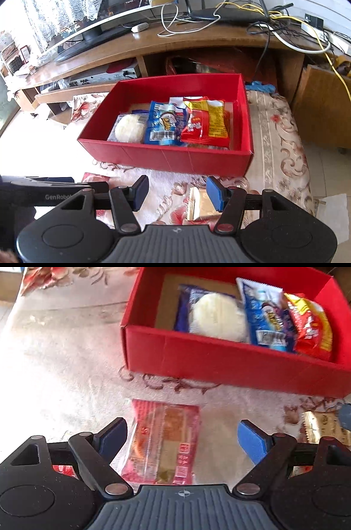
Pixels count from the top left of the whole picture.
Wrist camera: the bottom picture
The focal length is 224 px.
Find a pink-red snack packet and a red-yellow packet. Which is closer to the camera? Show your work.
Pink-red snack packet: at (163, 444), depth ≈ 16.7 cm
Red-yellow packet: at (311, 326), depth ≈ 22.3 cm
Depths: 16.7 < 22.3
Answer: pink-red snack packet
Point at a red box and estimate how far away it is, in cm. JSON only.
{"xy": [232, 361], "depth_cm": 19.0}
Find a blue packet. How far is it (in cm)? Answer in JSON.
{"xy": [266, 319], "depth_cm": 22.9}
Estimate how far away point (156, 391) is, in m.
0.215
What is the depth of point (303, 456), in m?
0.087
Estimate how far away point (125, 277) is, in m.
0.291
